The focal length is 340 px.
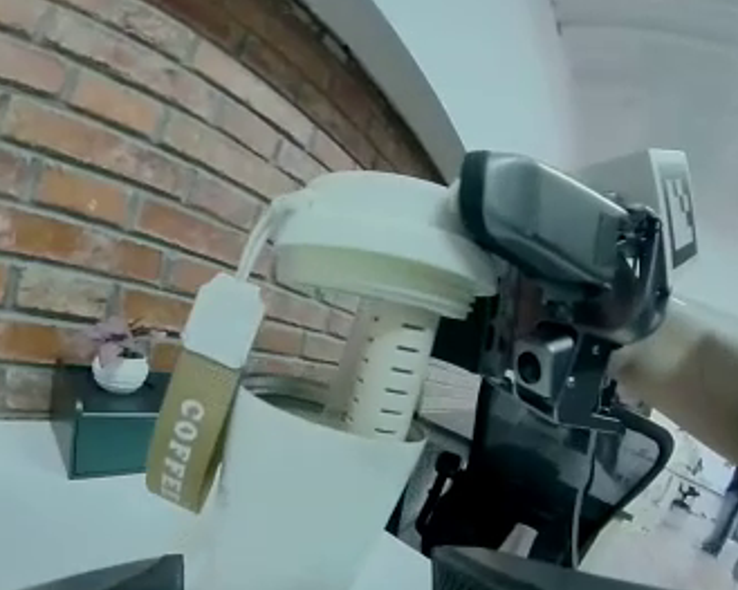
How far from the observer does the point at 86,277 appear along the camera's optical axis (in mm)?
317

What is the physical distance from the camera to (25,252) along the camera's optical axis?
0.846ft

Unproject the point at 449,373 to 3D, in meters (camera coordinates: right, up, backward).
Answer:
(0.346, -0.318, -1.411)

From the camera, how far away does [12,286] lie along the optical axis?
0.247m

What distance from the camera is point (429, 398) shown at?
4.251 ft

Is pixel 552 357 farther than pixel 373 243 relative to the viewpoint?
Yes

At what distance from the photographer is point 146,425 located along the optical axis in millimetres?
268

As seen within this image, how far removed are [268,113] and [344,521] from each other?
560 millimetres

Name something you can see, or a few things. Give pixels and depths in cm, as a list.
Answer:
- bottle [277,526]: 9.3 cm

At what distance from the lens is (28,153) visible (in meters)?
0.251

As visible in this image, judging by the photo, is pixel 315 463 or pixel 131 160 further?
pixel 131 160

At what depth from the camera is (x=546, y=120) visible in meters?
1.410

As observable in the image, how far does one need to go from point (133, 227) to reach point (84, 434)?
0.255 m

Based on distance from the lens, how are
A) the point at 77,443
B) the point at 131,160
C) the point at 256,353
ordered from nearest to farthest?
1. the point at 77,443
2. the point at 131,160
3. the point at 256,353

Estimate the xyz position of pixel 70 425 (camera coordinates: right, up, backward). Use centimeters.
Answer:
(-26.2, -10.0, -21.2)

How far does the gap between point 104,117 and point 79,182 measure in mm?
82

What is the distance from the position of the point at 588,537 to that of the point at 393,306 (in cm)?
102.8

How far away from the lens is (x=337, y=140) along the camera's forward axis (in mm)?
636
